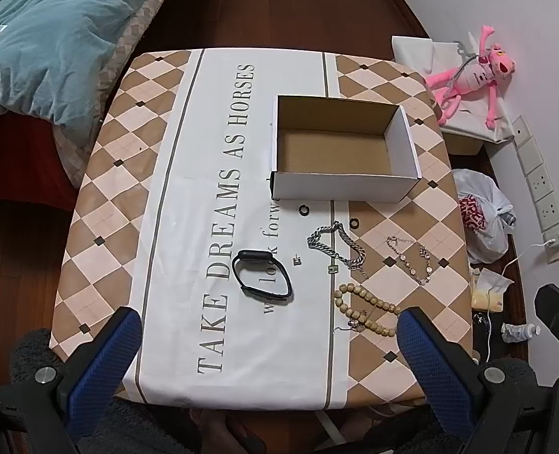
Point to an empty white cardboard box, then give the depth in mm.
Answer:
(343, 148), 440 mm

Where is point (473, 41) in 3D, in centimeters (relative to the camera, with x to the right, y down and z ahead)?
(70.8, -65.6, 80.8)

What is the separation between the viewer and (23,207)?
844 mm

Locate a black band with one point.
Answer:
(262, 274)

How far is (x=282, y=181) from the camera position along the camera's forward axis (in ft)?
1.184

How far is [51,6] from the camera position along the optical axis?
0.353 metres

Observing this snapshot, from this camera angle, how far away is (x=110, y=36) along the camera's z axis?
0.474 m

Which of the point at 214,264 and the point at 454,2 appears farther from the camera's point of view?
the point at 454,2

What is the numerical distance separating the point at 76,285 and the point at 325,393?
0.345 meters

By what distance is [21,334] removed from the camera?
0.699m

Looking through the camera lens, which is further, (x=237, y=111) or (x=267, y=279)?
(x=237, y=111)

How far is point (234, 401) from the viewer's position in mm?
318

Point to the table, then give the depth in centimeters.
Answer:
(174,330), 34.0 centimeters

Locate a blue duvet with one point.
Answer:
(11, 26)

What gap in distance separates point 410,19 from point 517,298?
4.677 feet

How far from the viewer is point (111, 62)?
518 mm

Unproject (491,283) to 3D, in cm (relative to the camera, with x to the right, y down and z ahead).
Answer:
(60.4, 16.3, 72.4)

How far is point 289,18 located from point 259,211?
130.9 centimetres

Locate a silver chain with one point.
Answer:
(336, 245)

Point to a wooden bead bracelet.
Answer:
(363, 315)

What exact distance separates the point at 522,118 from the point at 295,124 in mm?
796

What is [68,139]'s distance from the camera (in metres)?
0.454
